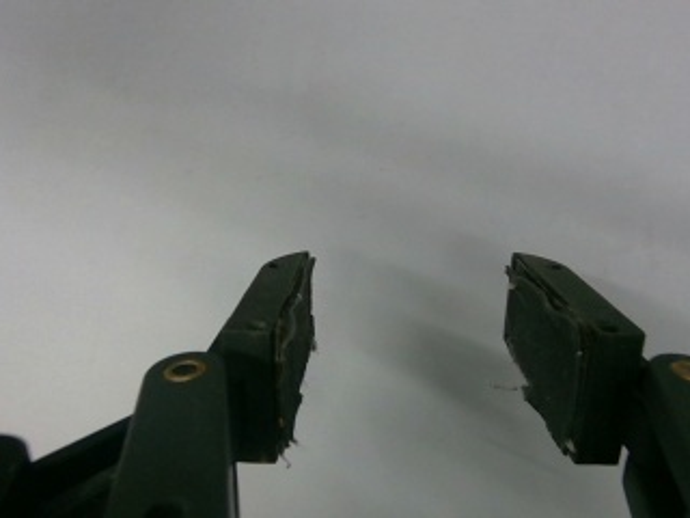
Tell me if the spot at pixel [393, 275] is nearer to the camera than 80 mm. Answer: No.
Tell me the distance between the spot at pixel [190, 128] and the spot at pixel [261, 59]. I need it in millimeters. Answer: Straight line: 36 mm.
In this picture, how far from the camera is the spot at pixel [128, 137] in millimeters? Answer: It's 174 mm away.
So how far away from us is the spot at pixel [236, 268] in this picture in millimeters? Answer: Roughly 152 mm from the viewpoint.
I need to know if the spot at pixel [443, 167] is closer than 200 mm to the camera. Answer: Yes.
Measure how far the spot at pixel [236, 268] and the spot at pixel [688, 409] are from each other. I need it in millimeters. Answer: I get 124 mm.
